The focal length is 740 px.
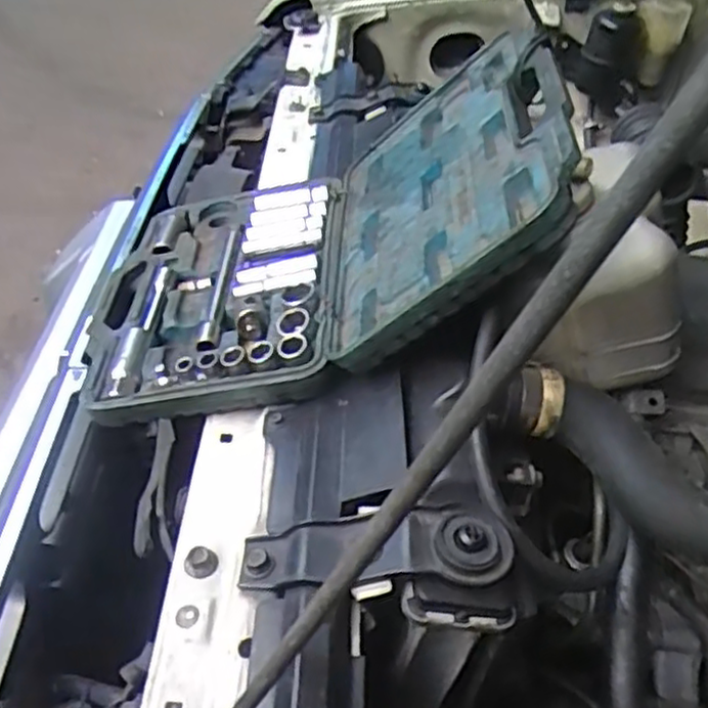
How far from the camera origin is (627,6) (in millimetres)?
1046

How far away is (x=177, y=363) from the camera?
0.493 meters

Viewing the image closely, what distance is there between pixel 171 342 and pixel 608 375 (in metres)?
0.308

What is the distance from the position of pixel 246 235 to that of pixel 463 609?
0.340 metres

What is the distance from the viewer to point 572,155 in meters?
0.397

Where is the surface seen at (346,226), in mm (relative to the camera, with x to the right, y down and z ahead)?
(-6, -98, 571)

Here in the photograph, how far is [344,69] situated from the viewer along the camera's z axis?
874mm

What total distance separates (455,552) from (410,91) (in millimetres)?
565

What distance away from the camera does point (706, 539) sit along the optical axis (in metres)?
0.453

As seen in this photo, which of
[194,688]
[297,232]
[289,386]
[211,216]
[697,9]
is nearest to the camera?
[194,688]

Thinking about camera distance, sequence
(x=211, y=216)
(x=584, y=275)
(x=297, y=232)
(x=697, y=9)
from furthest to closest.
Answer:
1. (x=697, y=9)
2. (x=211, y=216)
3. (x=297, y=232)
4. (x=584, y=275)

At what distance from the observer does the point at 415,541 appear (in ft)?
1.281

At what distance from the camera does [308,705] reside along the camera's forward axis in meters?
0.342

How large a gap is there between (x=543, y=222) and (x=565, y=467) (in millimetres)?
278

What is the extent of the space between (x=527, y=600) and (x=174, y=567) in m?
0.198

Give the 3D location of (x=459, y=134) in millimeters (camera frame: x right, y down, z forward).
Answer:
(75, -155, 522)

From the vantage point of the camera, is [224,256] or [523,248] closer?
[523,248]

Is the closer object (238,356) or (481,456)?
(481,456)

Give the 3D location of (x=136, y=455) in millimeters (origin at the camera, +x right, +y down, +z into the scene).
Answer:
(-190, 89, 648)

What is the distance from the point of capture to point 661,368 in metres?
0.514

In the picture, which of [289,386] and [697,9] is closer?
[289,386]

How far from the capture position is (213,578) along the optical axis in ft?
1.376

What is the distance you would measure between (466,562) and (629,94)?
36.51 inches
